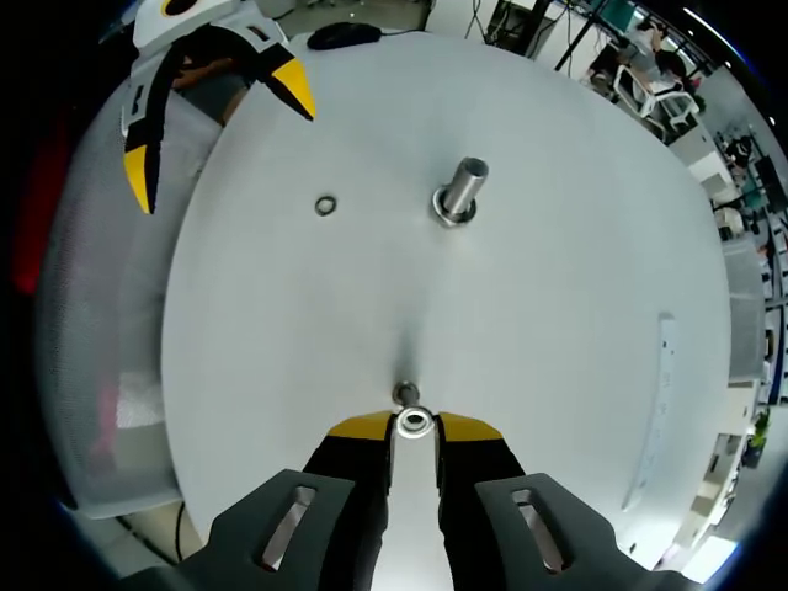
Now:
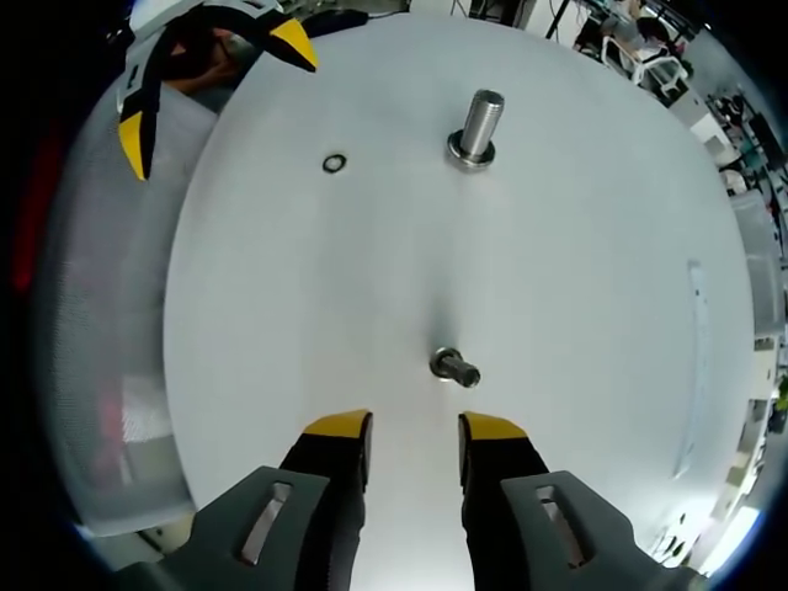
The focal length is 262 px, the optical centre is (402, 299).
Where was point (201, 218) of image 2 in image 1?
[201, 238]
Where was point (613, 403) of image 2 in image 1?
[557, 440]
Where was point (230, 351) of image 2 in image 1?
[225, 366]
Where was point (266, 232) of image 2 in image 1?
[261, 264]
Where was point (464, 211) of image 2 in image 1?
[438, 265]
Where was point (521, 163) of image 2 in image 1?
[500, 218]
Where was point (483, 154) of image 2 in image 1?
[463, 213]
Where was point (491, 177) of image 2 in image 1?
[472, 231]
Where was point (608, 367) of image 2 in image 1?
[554, 409]
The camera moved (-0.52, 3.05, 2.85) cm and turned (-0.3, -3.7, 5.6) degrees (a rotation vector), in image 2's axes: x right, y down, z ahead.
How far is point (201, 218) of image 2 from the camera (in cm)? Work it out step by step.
Match in image 1: (201, 238)
Lens distortion: too large to triangulate
Depth by eye ≈ 17.2 cm
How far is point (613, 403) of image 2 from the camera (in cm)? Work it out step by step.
Match in image 1: (557, 440)
Lens distortion: too large to triangulate
Depth by eye ≈ 15.2 cm
